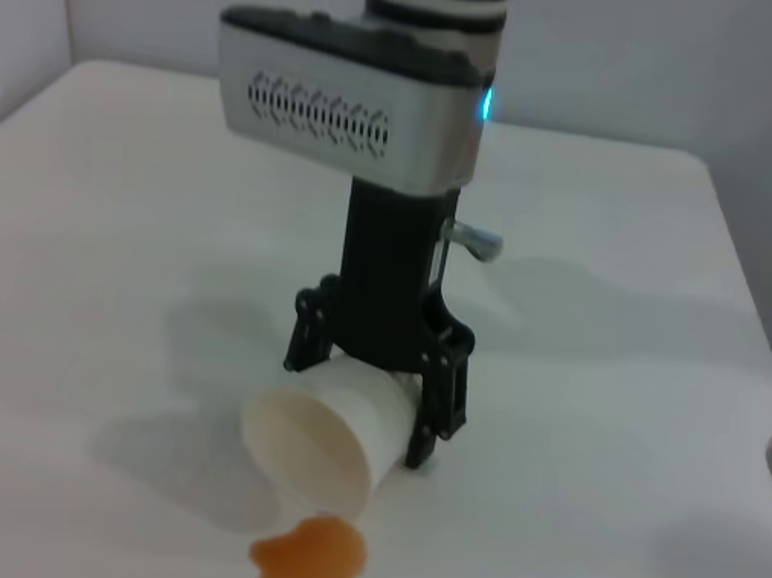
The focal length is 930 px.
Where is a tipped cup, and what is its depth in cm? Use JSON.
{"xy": [319, 439], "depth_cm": 44.6}
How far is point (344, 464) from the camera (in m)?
0.44
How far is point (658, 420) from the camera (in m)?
0.54
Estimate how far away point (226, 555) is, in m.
0.42
